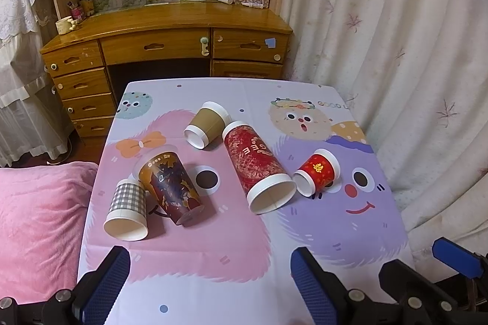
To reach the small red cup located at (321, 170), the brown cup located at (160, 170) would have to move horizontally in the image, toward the right.
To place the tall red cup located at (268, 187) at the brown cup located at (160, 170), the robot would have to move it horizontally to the left in the image.
